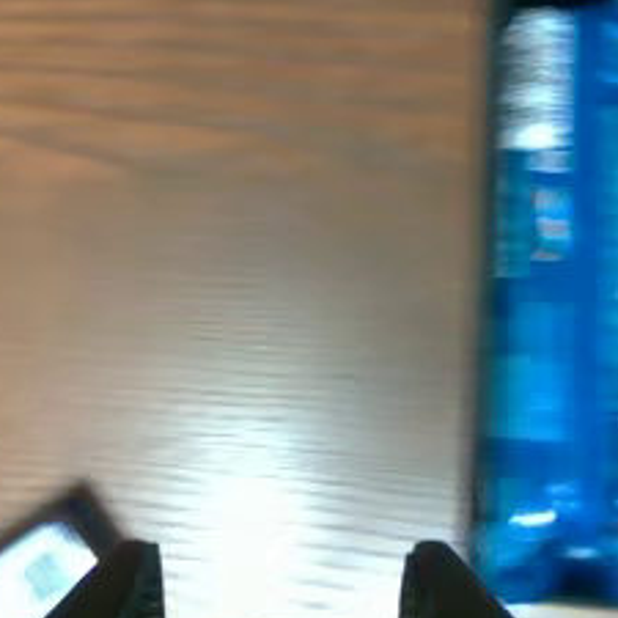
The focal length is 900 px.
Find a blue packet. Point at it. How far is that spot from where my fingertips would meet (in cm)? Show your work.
Where the fingertips would meet: pixel (264, 585), depth ≈ 9.5 cm
Blue packet: pixel (580, 50), depth ≈ 24.3 cm
Ahead = object depth - fingertip depth = 24.3 - 9.5 = 14.8 cm
Right of the fingertips ≈ 8.5 cm
Down from the fingertips ≈ -9.3 cm
Total distance = √(ahead² + right² + down²) = √(14.8² + 8.5² + (-9.3)²) = 19.4 cm
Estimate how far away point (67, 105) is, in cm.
35.2
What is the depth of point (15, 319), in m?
0.37
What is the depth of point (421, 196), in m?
0.33
